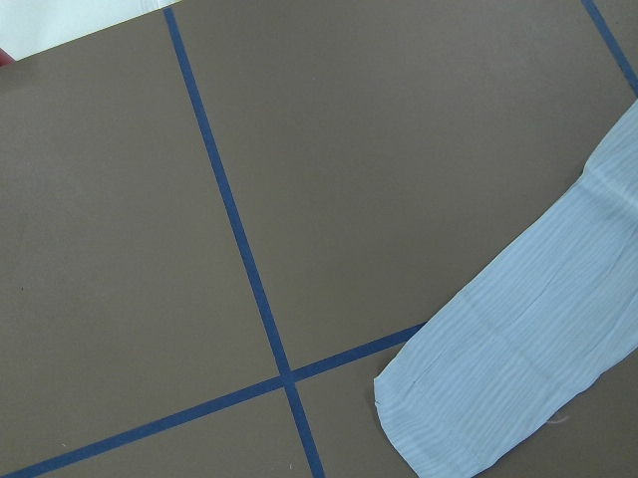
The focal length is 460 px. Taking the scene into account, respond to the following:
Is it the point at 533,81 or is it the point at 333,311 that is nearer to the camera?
the point at 333,311

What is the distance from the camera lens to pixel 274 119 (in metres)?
0.450

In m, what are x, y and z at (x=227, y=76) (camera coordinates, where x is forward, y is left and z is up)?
(0.463, 0.091, 0.165)

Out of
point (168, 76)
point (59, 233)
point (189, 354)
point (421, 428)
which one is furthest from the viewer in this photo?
point (168, 76)

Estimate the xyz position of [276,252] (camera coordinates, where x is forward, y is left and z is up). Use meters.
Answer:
(0.422, 0.039, -0.010)

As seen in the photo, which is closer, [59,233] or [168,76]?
[59,233]

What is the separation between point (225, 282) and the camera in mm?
419

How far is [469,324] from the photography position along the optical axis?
397 millimetres

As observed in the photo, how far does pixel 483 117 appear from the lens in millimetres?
439

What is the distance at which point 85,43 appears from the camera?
48.0 cm

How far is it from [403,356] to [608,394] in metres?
0.171

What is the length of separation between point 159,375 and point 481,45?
1.423ft

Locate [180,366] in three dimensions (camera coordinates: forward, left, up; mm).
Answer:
(406, 121, -110)

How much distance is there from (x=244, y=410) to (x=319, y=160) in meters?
0.234

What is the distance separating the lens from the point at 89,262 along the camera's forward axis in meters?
0.430

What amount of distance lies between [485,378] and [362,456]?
0.121 meters

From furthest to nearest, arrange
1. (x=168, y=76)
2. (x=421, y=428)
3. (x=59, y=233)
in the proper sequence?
(x=168, y=76) → (x=59, y=233) → (x=421, y=428)

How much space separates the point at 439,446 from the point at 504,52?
36.9 cm

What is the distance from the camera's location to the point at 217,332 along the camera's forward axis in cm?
41.0

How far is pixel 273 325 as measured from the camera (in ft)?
1.343

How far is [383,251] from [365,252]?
0.053 feet

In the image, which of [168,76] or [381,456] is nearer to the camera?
[381,456]

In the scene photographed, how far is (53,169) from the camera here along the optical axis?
0.452m
